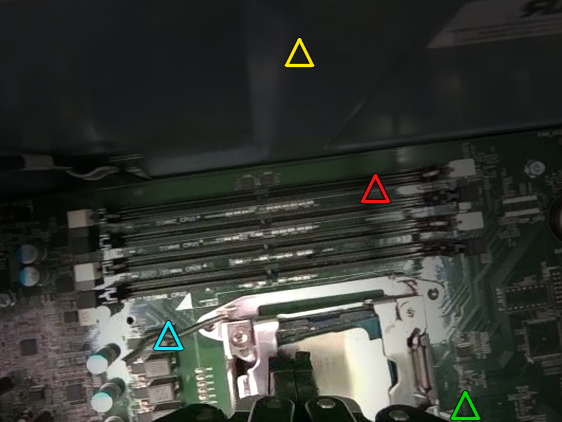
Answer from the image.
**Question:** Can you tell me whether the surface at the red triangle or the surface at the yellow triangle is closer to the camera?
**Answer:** Going with the surface at the yellow triangle.

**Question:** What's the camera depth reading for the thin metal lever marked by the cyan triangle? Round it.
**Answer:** 0.17 m, roughly.

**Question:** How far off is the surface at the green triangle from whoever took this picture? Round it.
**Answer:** Somewhere near 0.18 m.

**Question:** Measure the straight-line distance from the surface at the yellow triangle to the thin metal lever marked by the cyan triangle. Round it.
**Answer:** About 0.13 m apart.

